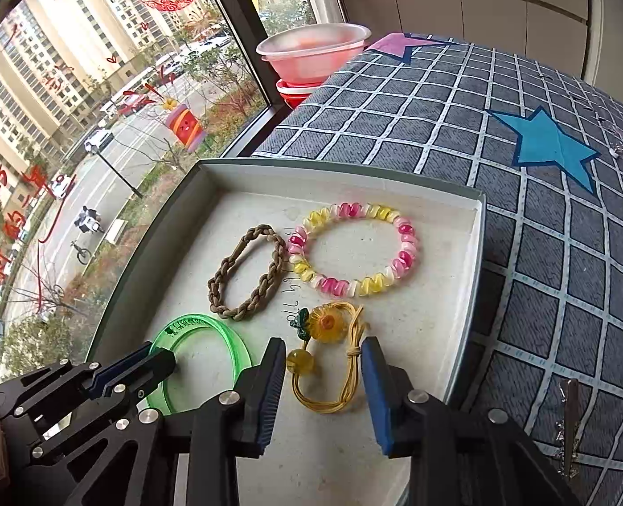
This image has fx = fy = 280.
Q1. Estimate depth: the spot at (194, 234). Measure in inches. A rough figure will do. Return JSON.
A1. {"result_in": 8}

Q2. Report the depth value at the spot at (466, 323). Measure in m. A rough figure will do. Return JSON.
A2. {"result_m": 0.09}

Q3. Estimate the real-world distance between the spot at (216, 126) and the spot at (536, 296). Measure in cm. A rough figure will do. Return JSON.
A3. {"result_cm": 105}

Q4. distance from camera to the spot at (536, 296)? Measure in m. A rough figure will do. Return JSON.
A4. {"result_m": 0.11}

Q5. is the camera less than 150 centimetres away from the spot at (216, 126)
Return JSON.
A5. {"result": true}

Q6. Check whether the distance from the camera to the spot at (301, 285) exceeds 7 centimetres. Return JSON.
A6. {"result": true}

